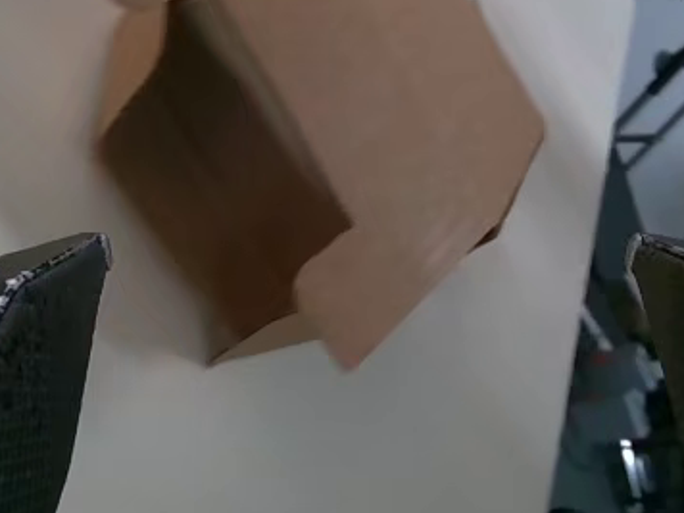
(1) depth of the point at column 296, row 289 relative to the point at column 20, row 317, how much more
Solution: ~8.6 cm
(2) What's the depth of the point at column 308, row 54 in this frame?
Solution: ~16.1 cm
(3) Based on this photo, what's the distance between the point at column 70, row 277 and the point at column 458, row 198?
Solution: ~11.9 cm
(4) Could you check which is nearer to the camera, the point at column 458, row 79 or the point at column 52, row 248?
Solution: The point at column 52, row 248
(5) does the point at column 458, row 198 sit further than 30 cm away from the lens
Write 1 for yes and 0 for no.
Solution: 0
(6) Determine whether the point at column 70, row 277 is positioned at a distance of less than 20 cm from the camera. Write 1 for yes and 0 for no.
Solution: 1
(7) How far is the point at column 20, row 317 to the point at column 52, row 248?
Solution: ~1.6 cm
